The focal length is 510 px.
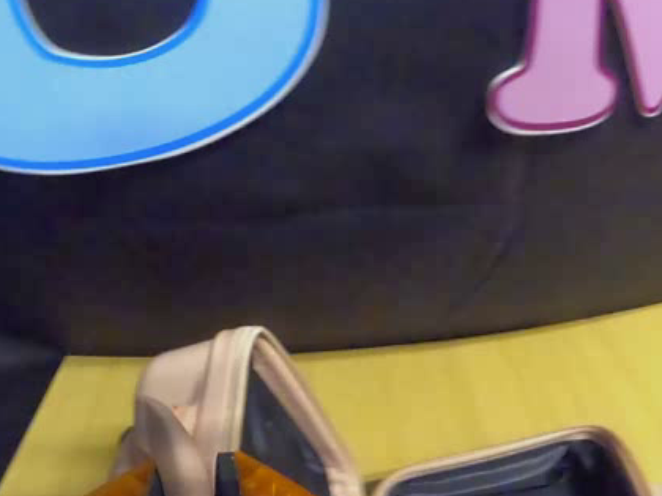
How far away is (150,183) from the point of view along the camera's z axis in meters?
0.33

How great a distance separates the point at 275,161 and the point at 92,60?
5.68 inches

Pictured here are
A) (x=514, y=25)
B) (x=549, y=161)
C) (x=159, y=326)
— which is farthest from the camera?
(x=159, y=326)

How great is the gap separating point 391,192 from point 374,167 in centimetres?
3.0

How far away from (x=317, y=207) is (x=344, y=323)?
0.566 feet

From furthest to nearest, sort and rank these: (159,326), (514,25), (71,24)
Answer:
(159,326) → (514,25) → (71,24)

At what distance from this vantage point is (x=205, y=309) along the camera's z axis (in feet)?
1.51

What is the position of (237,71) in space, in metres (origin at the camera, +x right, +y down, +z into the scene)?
(-0.052, -0.121, 0.283)

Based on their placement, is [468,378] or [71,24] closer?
[71,24]

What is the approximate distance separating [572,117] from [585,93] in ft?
0.08

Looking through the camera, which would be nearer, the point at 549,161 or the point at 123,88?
the point at 123,88

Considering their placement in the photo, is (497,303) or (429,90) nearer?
(429,90)

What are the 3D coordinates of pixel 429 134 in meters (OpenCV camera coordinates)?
(0.073, -0.089, 0.349)

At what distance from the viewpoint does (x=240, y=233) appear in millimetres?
386

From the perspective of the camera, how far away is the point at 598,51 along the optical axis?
1.051ft

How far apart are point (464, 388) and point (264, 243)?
0.31 metres

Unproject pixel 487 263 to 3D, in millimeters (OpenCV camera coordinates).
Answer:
(149, 18, 462)

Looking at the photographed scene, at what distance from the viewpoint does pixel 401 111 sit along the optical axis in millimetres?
332

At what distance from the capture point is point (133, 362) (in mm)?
562

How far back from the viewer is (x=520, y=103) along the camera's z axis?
340 millimetres

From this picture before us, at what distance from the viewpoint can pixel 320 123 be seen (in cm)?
32.7

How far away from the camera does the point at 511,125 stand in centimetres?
35.3

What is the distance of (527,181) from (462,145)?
79mm
